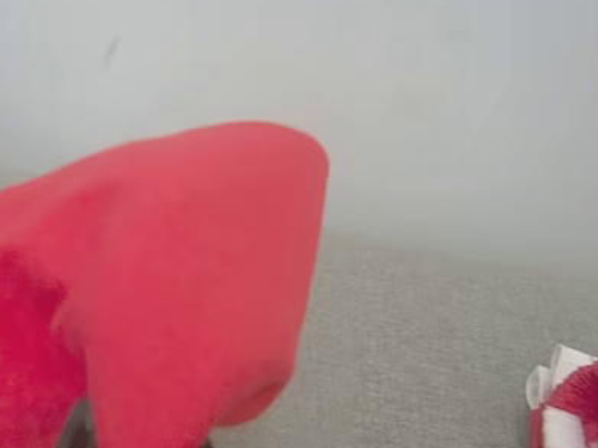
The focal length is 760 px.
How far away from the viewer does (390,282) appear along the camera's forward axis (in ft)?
0.83

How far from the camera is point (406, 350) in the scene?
23.4 cm

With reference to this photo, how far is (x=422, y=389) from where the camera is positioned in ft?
0.74

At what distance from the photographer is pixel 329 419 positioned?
0.681 ft

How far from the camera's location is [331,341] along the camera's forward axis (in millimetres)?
226

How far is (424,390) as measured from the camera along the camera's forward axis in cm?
22.6

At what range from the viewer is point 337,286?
0.24m

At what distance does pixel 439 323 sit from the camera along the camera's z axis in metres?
0.25
